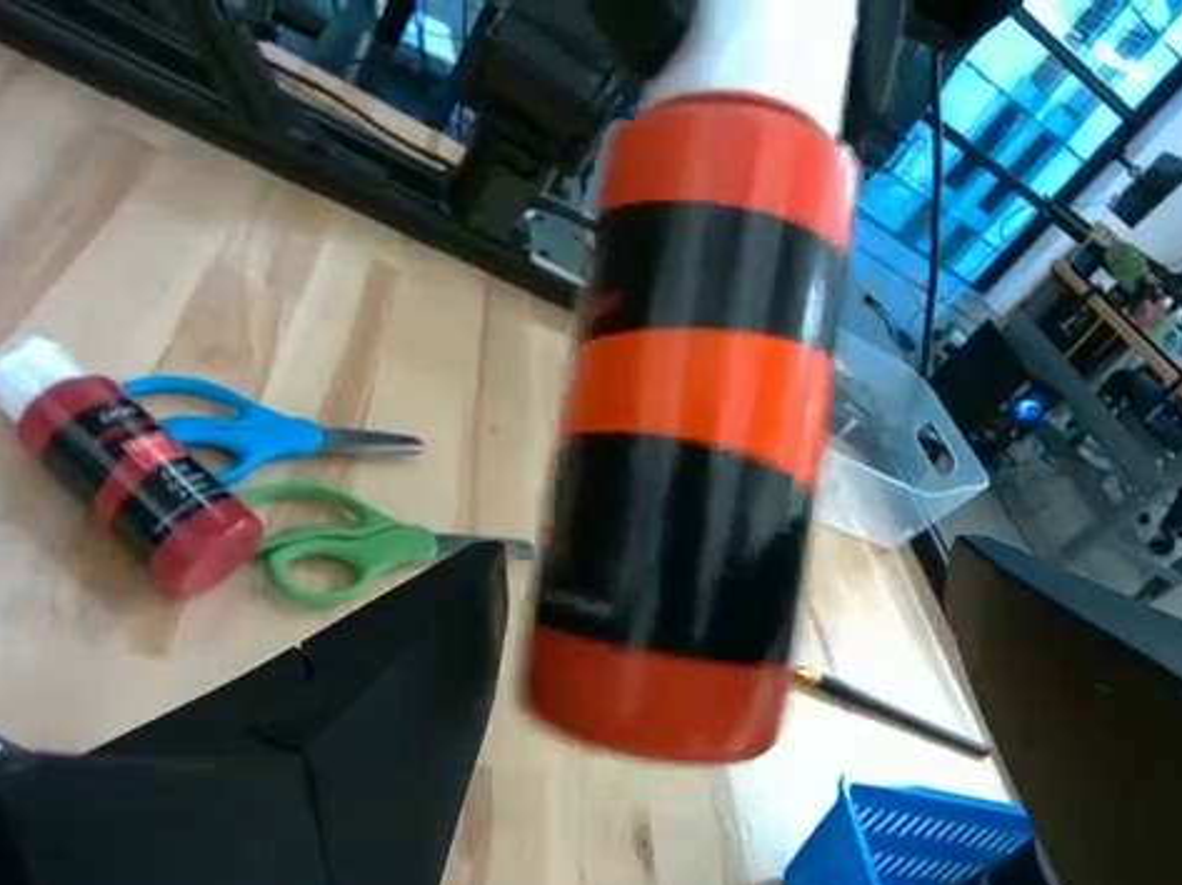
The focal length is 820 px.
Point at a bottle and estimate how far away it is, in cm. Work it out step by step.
Position in the image: (161, 501)
Opposite edges: (12, 346), (229, 574)
Size in the image = √((229 - 12)² + (574 - 346)²) = 315 px
Physical size ≈ 10.2 cm
Depth = focal length × physical size / size in the image = 820 × 10.2 / 315 = 26.6 cm
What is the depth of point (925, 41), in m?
0.20
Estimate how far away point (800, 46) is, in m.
0.10
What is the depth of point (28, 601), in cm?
23.8
